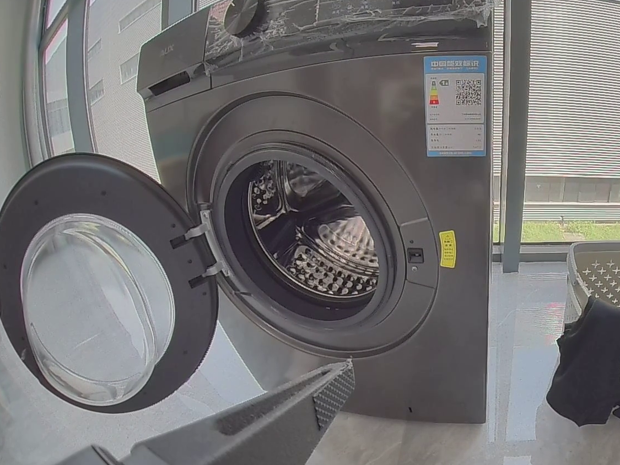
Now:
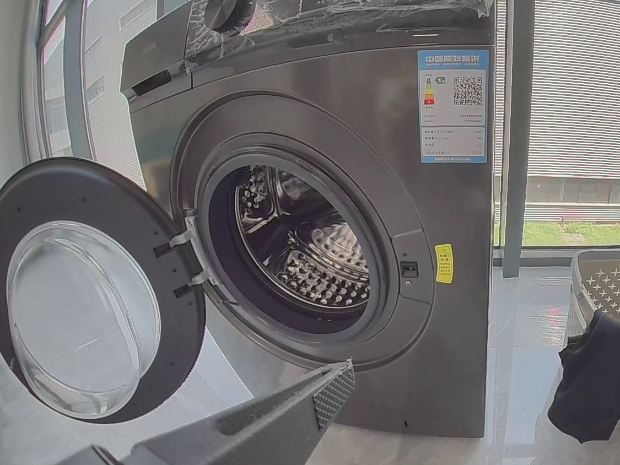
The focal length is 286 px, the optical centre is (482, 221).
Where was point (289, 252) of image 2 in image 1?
[296, 247]
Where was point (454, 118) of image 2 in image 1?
[457, 116]
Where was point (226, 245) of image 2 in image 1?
[240, 238]
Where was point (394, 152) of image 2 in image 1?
[402, 147]
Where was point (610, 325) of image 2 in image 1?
[603, 309]
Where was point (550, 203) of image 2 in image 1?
[550, 202]
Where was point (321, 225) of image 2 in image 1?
[327, 221]
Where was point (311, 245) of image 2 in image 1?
[317, 241]
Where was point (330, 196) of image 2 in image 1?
[343, 187]
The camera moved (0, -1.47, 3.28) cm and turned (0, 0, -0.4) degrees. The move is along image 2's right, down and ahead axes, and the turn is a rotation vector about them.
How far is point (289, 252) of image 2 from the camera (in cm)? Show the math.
In image 1: (296, 247)
Lens distortion: too large to triangulate
Depth ~ 63.6 cm
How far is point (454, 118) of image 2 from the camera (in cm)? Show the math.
In image 1: (457, 116)
Lens distortion: small
Without the rotation = (457, 116) rotated by (0, 0, 0.4) degrees = (458, 116)
Parallax in x = 458 - 454 = 4 px, too small to triangulate
Depth ~ 26.8 cm
